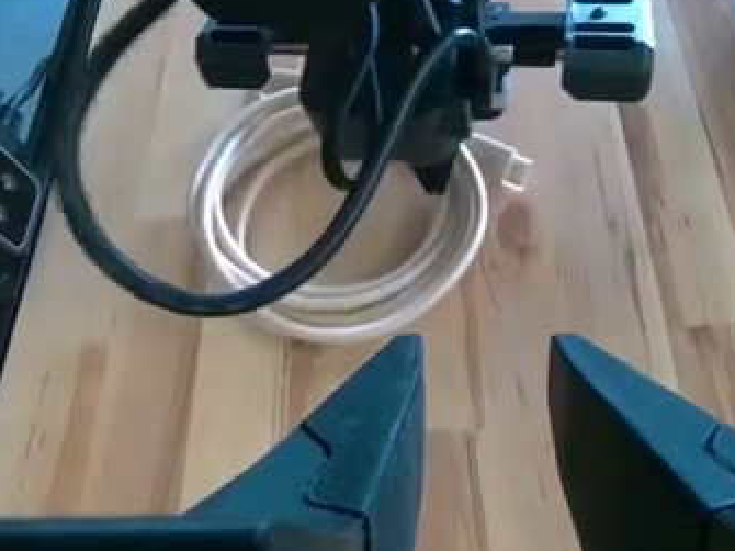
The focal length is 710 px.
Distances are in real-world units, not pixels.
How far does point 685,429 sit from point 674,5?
0.421 meters

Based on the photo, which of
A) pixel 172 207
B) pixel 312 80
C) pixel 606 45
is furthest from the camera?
pixel 172 207

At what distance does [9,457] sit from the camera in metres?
0.343

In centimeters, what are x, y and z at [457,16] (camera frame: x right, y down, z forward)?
(3.1, -8.8, 23.6)

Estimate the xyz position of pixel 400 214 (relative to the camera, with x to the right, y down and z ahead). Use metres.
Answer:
(0.018, -0.033, 0.374)

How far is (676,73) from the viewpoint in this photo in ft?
1.290

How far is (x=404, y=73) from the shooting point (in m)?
0.228

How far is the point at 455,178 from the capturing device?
14.39 inches

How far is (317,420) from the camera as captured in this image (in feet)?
0.252

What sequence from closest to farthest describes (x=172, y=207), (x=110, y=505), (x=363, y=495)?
(x=363, y=495) < (x=110, y=505) < (x=172, y=207)

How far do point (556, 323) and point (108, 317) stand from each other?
0.728ft

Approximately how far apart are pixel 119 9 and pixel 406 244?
0.877 ft

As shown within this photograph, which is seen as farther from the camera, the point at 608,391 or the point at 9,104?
the point at 9,104

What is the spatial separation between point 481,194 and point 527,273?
47mm

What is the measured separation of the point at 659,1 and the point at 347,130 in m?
0.291

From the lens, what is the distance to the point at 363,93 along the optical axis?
0.227 m

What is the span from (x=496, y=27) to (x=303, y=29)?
11.4cm

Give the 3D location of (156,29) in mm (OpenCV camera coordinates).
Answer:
(-135, -159, 463)

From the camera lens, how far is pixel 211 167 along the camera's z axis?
38.9cm

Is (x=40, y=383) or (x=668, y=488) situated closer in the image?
(x=668, y=488)

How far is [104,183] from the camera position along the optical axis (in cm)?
40.9

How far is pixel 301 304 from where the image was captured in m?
0.358
